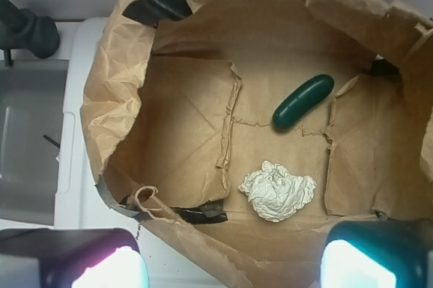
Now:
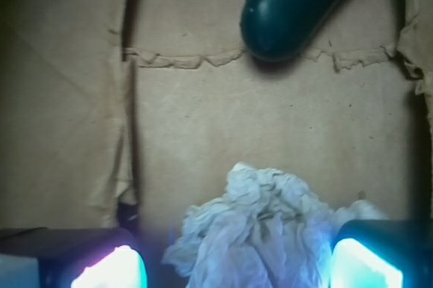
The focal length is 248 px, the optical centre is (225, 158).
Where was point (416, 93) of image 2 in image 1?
[328, 148]
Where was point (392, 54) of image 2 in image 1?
[323, 133]
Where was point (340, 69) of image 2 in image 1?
[304, 135]
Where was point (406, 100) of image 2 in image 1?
[326, 150]
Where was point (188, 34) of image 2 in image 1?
[253, 113]
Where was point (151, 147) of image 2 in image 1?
[234, 151]
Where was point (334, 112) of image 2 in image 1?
[299, 150]
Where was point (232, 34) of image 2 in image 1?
[268, 117]
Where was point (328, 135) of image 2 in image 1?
[296, 157]
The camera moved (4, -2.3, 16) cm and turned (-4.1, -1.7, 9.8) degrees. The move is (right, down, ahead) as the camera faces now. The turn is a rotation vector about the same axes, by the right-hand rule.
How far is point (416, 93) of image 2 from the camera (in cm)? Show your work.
Match in image 1: (328, 148)
Lens distortion: too large to triangulate
Depth by eye ≈ 7.9 cm
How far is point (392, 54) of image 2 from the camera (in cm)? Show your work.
Match in image 1: (323, 133)
Lens distortion: too large to triangulate
Depth by eye ≈ 8.8 cm
